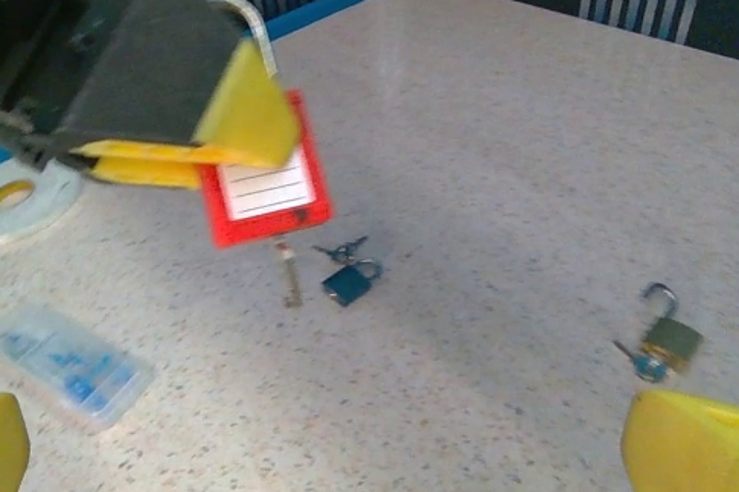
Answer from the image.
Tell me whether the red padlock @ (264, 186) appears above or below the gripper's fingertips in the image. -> In the image, the red padlock @ (264, 186) is above the gripper's fingertips.
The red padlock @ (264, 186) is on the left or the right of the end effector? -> That's left.
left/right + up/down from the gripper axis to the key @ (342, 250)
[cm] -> It's 1.7 cm to the right and 15.3 cm down in the gripper's frame.
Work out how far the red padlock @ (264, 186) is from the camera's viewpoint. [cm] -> Maybe 19.0 cm.
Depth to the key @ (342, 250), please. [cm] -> Maybe 43.8 cm.
